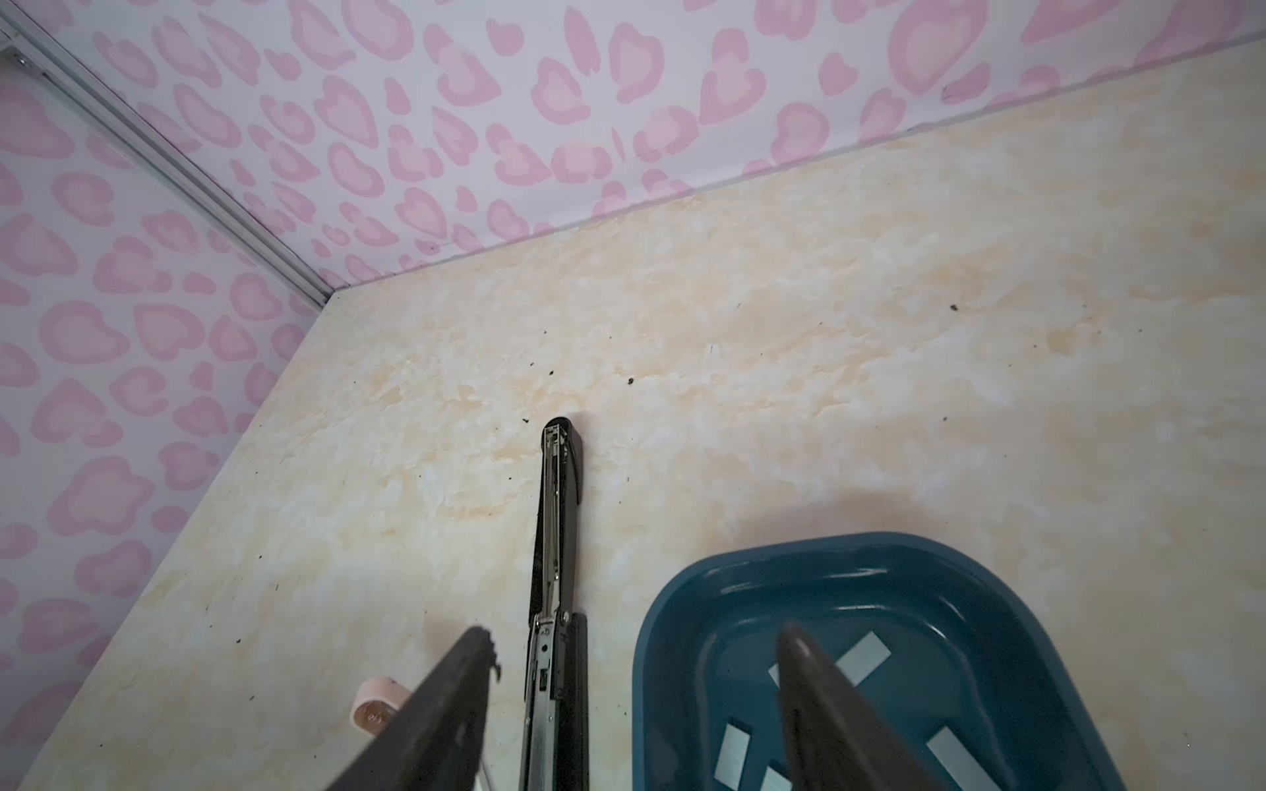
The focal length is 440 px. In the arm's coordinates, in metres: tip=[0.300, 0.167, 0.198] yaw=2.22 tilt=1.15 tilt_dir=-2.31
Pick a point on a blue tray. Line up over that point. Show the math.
Blue tray: at (661, 658)
Going straight down, the gripper lands at: (763, 709)
Error right in the picture ≈ -0.038 m
Error up in the picture ≈ 0.019 m
Picture right, in the arm's axes = (cos(yaw), sin(yaw)) = (cos(2.22), sin(2.22)) = (-0.605, 0.797)
Picture up, in the arm's axes = (-sin(yaw), cos(yaw)) = (-0.797, -0.605)
Move = error right × picture right + error up × picture up = -0.038 × (-0.605, 0.797) + 0.019 × (-0.797, -0.605) = (0.008, -0.042) m
Goal = tip + move = (0.300, 0.167) + (0.008, -0.042) = (0.308, 0.125) m
Length of the move = √(0.008² + (-0.042)²) = 0.043 m
Lined up before moving (within 0.02 m)? 0.043 ≥ 0.02, so no
